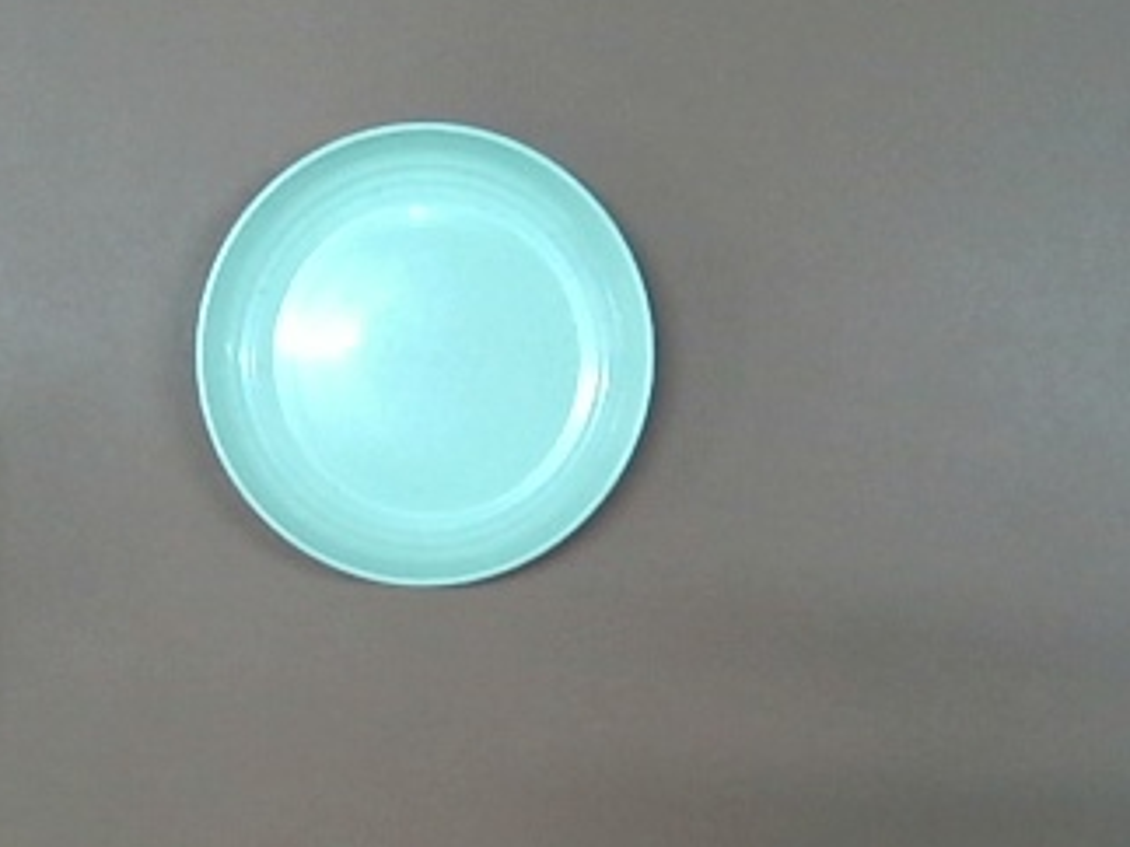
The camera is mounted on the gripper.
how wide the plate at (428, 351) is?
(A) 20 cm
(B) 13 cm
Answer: (A) 20 cm
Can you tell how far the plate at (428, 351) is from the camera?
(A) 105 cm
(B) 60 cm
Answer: (B) 60 cm
